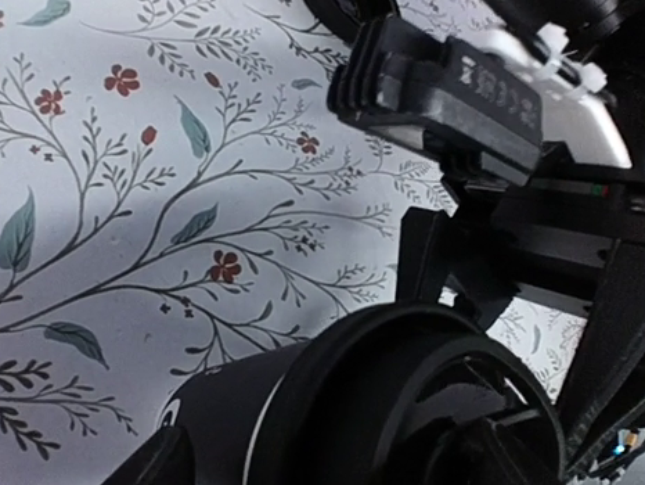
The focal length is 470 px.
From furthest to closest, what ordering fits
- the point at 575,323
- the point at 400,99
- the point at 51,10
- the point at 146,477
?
the point at 575,323 → the point at 51,10 → the point at 400,99 → the point at 146,477

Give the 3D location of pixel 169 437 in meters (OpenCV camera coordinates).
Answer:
(-0.031, 0.040, 0.087)

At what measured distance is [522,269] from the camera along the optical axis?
0.595ft

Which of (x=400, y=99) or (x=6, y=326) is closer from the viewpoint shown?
(x=400, y=99)

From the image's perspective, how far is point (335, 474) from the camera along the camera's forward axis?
3.09 inches

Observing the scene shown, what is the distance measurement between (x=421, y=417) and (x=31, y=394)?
133 millimetres

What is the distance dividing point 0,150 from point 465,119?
0.537 ft

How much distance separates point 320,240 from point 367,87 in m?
0.148

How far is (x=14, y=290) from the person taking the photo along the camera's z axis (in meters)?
0.144

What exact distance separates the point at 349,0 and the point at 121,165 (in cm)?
21.5

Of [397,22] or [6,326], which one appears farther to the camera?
[6,326]

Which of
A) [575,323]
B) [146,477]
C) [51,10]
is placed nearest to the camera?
[146,477]

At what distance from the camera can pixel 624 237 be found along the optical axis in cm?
11.4

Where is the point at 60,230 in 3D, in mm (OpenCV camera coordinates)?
(-99, -3, 160)

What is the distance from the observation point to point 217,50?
0.228 m

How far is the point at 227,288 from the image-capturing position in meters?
0.201

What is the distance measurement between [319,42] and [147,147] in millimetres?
143

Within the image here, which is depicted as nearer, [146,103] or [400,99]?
[400,99]

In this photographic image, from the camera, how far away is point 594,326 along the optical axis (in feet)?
0.373

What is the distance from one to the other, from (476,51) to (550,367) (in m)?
0.354

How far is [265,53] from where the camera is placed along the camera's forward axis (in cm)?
24.8

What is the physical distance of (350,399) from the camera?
0.086m

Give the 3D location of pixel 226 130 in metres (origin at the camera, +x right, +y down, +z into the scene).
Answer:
(-0.047, -0.053, 0.220)
